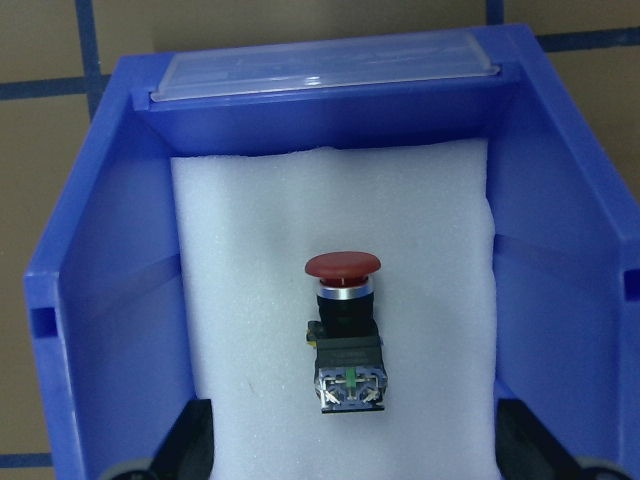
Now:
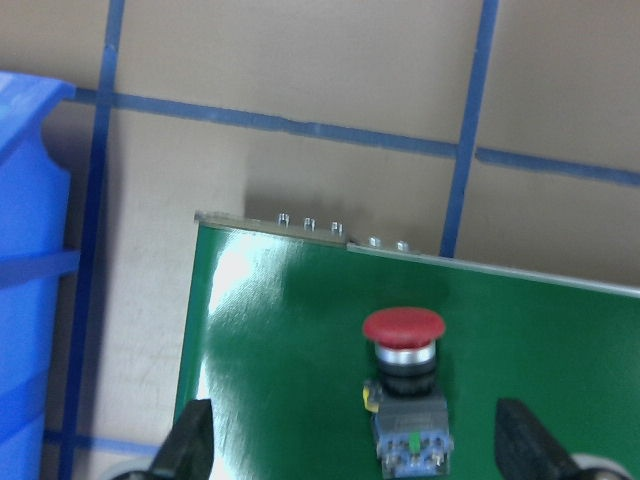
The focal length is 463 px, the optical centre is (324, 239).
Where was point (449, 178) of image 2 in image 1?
out of view
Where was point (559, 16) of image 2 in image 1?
out of view
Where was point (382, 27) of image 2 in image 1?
out of view
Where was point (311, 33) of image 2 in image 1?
out of view
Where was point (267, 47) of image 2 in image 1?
out of view
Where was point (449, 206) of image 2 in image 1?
out of view
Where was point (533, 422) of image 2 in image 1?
on the gripper
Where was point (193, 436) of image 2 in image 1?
on the gripper
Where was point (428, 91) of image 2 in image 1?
out of view
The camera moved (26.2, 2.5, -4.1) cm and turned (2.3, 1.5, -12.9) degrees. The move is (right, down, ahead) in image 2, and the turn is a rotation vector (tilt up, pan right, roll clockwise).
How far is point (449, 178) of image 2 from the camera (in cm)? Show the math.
In image 1: out of view, so can't triangulate
Depth: about 30.8 cm
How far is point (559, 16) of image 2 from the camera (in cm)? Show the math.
In image 1: out of view, so can't triangulate
Depth: about 30.0 cm
